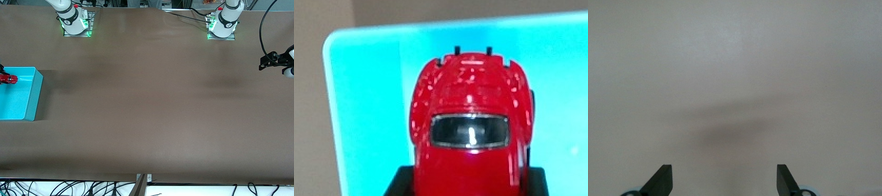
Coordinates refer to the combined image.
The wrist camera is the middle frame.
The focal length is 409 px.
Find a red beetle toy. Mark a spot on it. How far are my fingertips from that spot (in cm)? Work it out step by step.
Where the fingertips would meet: at (473, 191), depth ≈ 16.4 cm
Red beetle toy: at (471, 178), depth ≈ 13.2 cm
Forward = object depth - fingertip depth = 13.2 - 16.4 = -3.2 cm
Right of the fingertips ≈ 0.2 cm
Down from the fingertips ≈ -1.6 cm
Total distance = √(forward² + right² + down²) = √((-3.2)² + 0.2² + (-1.6)²) = 3.6 cm
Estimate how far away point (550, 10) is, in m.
0.33
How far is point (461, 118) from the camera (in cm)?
13.4
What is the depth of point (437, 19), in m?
0.34
